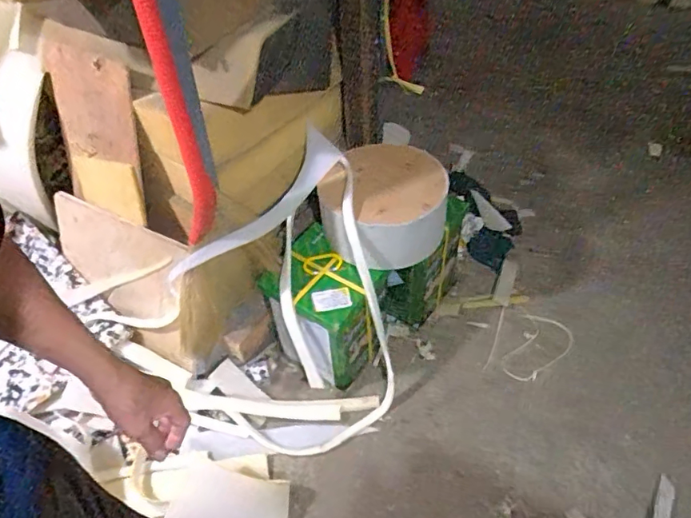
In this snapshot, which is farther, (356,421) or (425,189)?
(356,421)

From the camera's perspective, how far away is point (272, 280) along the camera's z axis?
1.20 meters

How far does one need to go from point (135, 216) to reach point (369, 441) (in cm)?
79.4

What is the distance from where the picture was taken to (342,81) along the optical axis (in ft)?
4.26

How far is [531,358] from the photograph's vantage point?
144.5 cm

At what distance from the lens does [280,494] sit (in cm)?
111.5

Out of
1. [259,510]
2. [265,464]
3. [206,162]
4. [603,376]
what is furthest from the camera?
[603,376]

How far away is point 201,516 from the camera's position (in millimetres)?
1123

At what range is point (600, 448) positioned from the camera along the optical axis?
1267 millimetres

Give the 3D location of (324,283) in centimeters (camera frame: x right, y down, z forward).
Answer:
(-5.1, 5.8, 120.6)

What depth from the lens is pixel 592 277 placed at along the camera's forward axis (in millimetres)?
1633

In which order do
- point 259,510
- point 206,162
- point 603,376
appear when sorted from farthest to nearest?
point 603,376 > point 259,510 > point 206,162

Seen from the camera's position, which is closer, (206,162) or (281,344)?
(206,162)

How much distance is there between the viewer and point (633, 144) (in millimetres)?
1619

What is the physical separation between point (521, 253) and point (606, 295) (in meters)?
0.29

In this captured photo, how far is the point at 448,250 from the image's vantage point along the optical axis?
145.1 centimetres

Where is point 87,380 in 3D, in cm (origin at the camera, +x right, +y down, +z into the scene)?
(-25.5, 12.0, 49.7)

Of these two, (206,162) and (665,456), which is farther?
(665,456)

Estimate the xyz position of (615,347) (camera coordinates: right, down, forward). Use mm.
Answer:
(792, 259, 1477)

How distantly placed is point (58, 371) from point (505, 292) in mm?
1304

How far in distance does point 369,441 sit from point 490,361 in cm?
42.1

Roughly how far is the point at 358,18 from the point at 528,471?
113.5 centimetres

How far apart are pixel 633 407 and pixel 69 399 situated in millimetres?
1448
